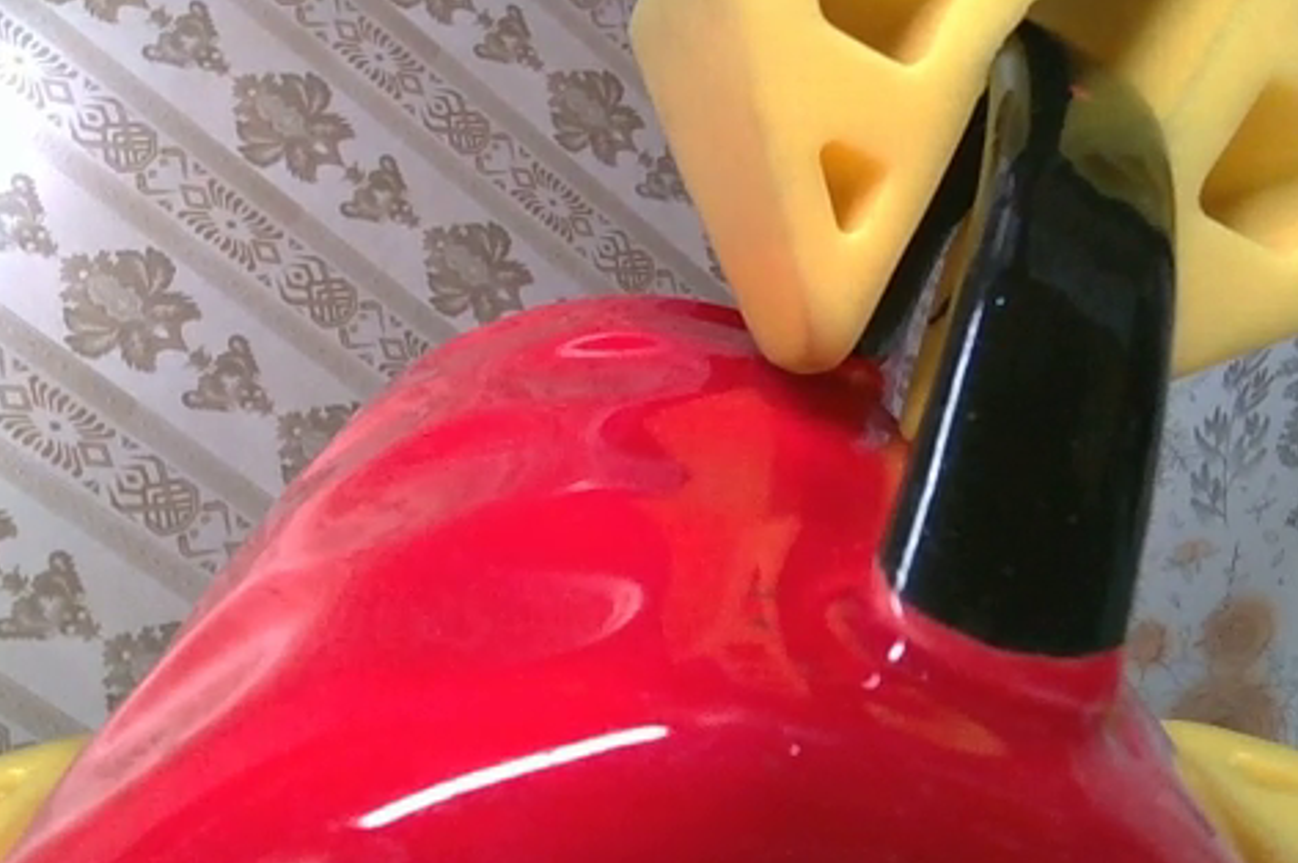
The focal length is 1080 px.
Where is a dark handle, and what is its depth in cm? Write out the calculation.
Location: (1013, 542)
Opposite edges: (940, 322), (1167, 369)
Span in the image = sqrt((1167 - 940)^2 + (369 - 322)^2) = 232 px
Real span: about 1.3 cm
Distance = focal length * real span / span in the image = 1080 * 1.3 / 232 = 6.1 cm
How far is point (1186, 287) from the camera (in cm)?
7.8
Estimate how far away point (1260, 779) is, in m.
0.075
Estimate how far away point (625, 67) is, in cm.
71.8
